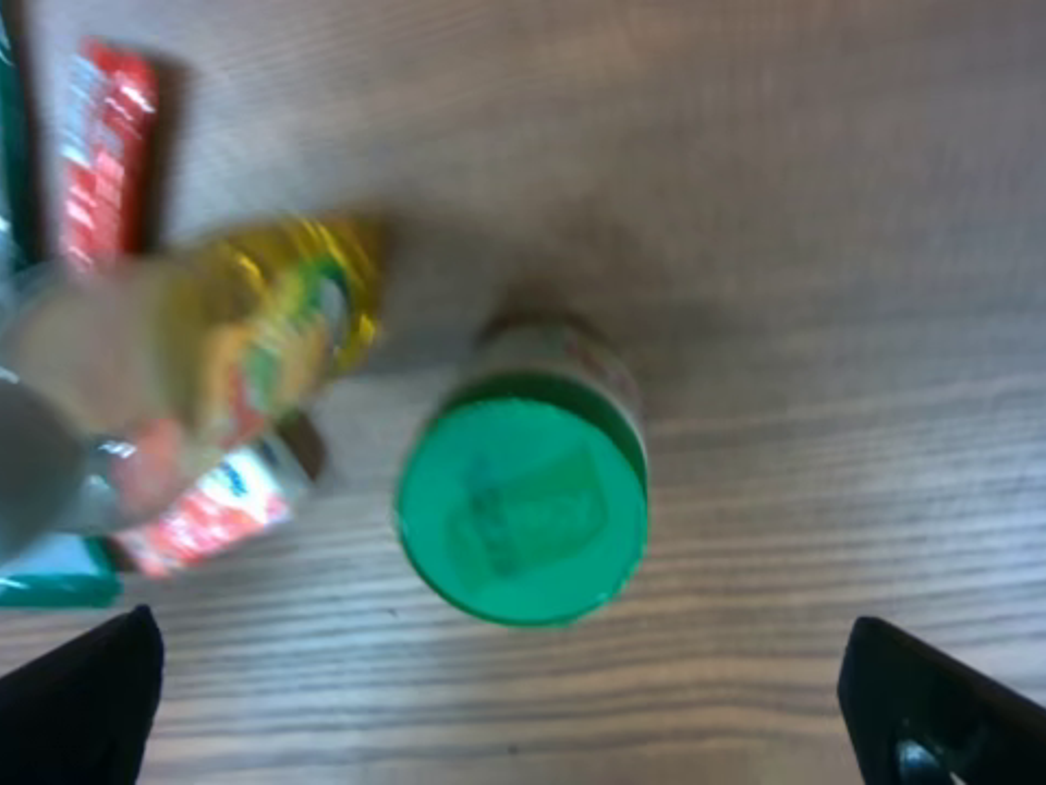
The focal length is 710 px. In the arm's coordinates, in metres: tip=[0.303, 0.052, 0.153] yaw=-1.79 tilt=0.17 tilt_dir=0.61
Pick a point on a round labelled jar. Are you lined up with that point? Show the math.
Round labelled jar: pixel (524, 478)
Going straight down, the gripper lands at: (543, 433)
Gap right in the image ≈ -0.005 m
Gap up in the image ≈ -0.011 m
Image right, in the arm's axes = (cos(yaw), sin(yaw)) = (cos(-1.79), sin(-1.79)) = (-0.217, -0.976)
Image up, in the arm's axes = (-sin(yaw), cos(yaw)) = (0.976, -0.217)
Move = gap right × image right + gap up × image up = -0.005 × (-0.217, -0.976) + (-0.011) × (0.976, -0.217) = (-0.010, 0.007) m
New position = tip + move = (0.303, 0.052) + (-0.010, 0.007) = (0.293, 0.059) m
Length of the move = √((-0.010)² + 0.007²) = 0.012 m
Lined up (within 0.02 m)? 0.012 < 0.02, so yes
